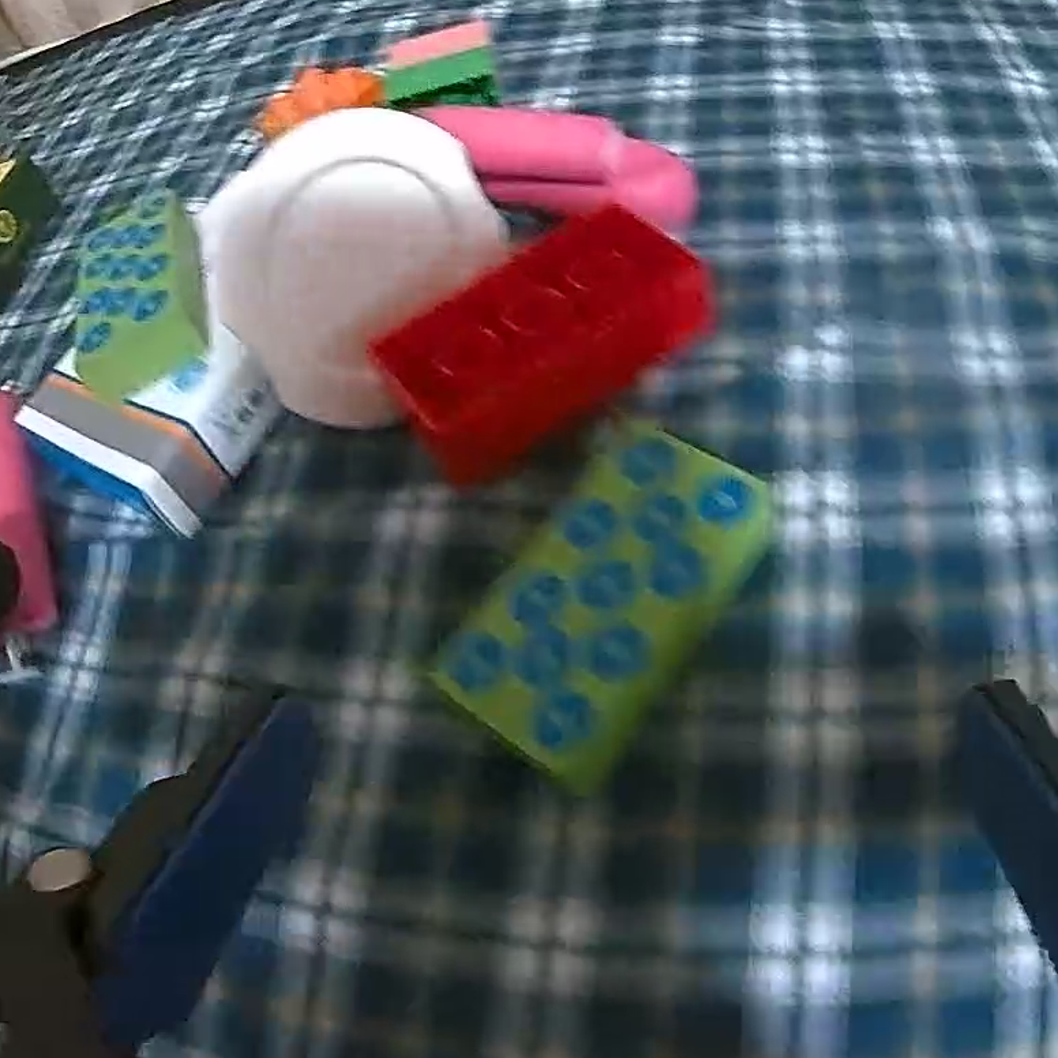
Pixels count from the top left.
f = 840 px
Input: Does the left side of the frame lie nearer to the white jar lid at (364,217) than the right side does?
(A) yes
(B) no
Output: (A)
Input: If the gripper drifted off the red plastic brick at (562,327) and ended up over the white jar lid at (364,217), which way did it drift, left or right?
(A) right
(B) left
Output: (B)
